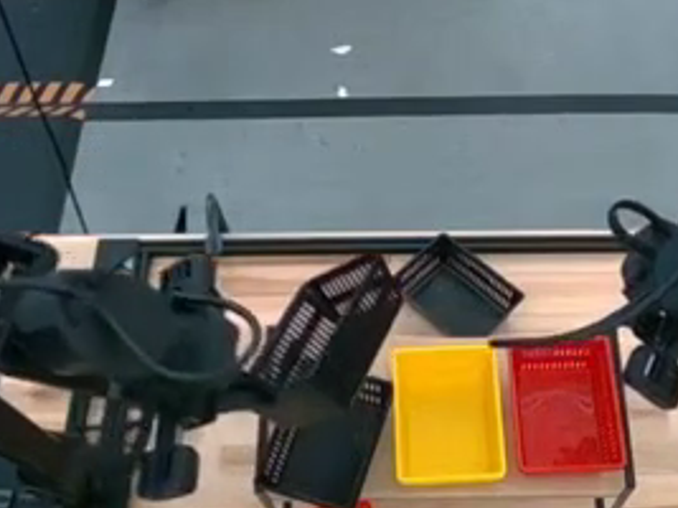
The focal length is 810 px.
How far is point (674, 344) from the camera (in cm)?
65.1
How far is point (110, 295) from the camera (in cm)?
46.5
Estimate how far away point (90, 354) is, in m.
0.450
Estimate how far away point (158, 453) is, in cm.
56.3
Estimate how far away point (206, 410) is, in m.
0.588
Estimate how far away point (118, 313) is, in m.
0.465
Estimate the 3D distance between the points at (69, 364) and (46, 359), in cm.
1.9
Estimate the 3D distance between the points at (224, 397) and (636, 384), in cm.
31.6
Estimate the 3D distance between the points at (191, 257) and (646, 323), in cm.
36.6
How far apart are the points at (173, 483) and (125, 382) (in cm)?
7.6
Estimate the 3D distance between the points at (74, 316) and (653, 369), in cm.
41.6
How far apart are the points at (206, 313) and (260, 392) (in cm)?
12.4
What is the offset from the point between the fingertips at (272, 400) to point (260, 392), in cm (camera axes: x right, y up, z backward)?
-0.8, 0.7, 1.3
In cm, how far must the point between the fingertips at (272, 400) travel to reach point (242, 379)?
4.0
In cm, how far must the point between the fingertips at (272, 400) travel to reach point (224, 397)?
6.1
